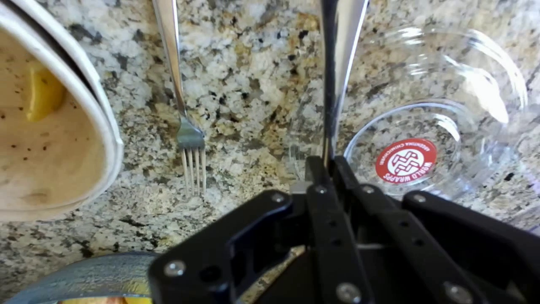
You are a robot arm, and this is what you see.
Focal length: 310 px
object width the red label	5.3 centimeters
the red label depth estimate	27.1 centimeters
